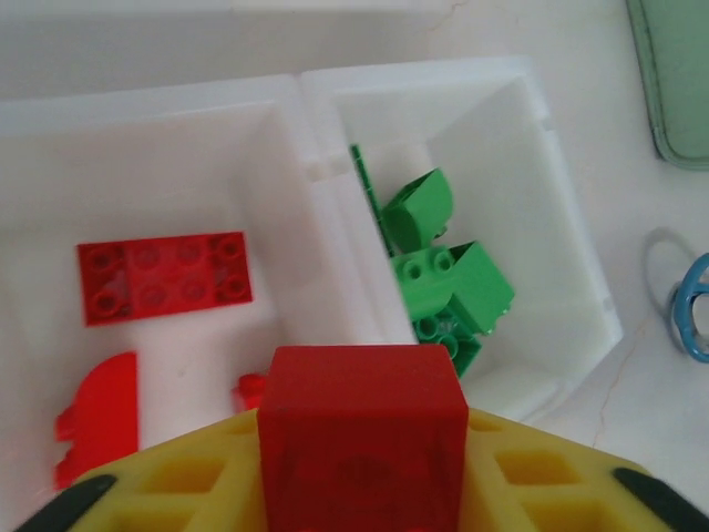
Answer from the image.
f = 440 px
The distance from the camera to the red lego seen at column 362, row 433 is 0.067 m.
Along the viewing axis, pixel column 162, row 311 lies beyond pixel column 386, row 337 by 0.023 m.
Between pixel column 302, row 303 and pixel column 413, row 17, the one more in the foreground is pixel column 302, row 303.
